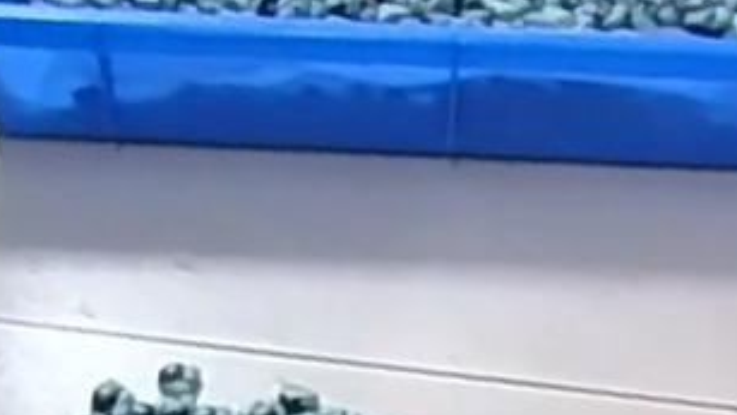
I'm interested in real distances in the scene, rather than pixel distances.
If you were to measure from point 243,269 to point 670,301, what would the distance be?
146 millimetres

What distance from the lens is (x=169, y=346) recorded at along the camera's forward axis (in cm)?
48.9

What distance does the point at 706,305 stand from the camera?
1.688 feet

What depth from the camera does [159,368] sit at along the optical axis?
0.482 m

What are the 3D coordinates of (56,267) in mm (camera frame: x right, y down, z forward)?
(-104, 20, 523)

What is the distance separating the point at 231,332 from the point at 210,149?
95 millimetres

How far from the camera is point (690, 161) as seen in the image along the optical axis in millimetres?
565

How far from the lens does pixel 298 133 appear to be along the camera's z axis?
0.568 metres

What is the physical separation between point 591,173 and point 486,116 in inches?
1.87

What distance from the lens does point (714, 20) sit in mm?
566

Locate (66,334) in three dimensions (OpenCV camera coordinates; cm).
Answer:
(-9.5, 4.0, 49.5)

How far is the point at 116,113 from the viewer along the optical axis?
565mm

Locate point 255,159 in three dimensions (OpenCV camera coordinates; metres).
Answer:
(-0.041, -0.018, 0.569)

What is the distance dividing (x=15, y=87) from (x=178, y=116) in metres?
0.058

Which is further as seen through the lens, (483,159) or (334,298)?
(483,159)

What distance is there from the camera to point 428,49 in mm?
527

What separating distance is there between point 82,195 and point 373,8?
0.413ft

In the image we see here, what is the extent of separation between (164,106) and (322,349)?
0.402 ft

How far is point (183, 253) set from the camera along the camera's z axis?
53.2 cm
